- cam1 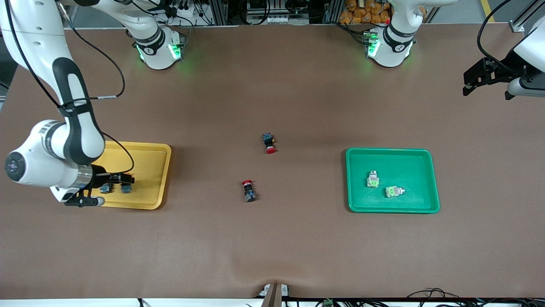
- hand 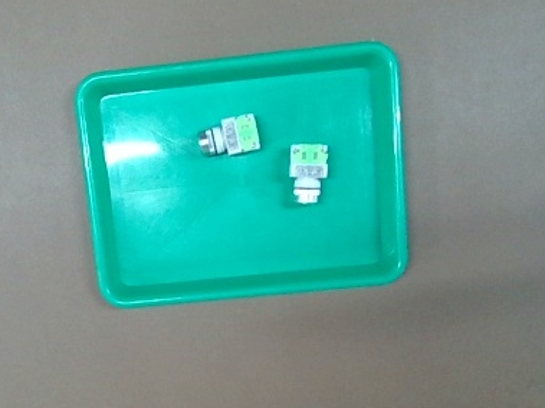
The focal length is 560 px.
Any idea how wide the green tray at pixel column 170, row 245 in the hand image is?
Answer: That'd be about 336mm.
